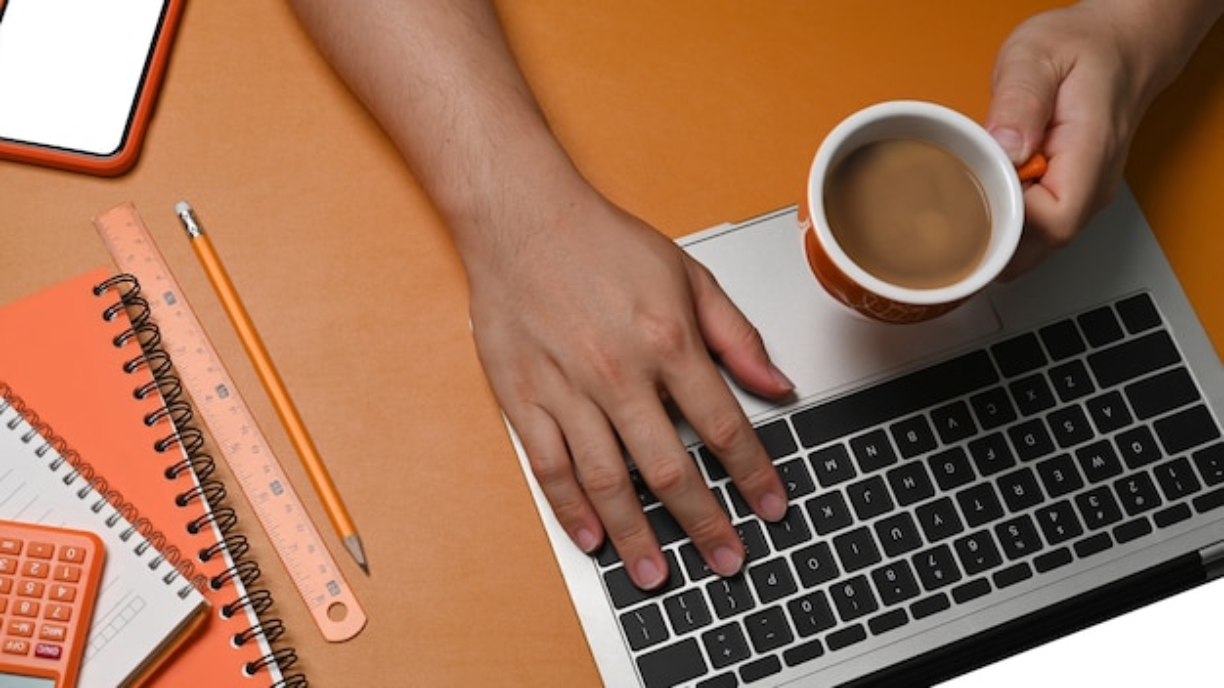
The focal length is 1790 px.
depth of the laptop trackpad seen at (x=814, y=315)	800 mm
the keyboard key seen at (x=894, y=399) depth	793 mm
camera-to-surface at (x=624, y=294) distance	773 mm
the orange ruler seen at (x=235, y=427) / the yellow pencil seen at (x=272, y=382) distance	25 mm
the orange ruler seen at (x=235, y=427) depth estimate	777 mm
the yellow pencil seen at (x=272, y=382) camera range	778 mm
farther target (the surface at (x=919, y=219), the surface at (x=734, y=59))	the surface at (x=734, y=59)
